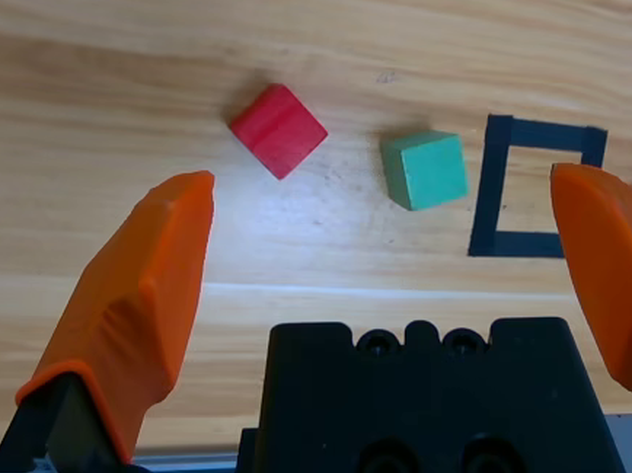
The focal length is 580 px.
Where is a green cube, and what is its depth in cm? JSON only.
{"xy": [424, 163], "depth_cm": 35.0}
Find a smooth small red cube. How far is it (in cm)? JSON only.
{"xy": [278, 130], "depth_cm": 32.4}
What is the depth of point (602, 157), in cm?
43.2
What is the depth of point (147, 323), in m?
0.096
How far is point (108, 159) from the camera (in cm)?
34.1
